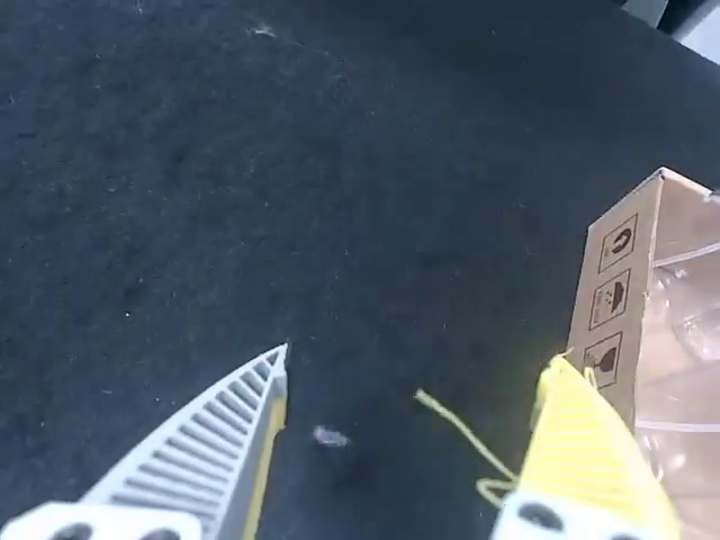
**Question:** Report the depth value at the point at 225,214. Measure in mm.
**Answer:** 225 mm

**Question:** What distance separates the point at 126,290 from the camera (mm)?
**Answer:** 202 mm

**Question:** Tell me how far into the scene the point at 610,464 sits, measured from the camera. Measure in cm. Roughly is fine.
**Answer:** 9 cm

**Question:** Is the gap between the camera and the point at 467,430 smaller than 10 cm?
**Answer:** No

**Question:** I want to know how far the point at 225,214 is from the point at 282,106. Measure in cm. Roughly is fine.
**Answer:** 7 cm

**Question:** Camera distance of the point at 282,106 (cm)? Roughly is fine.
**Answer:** 26 cm

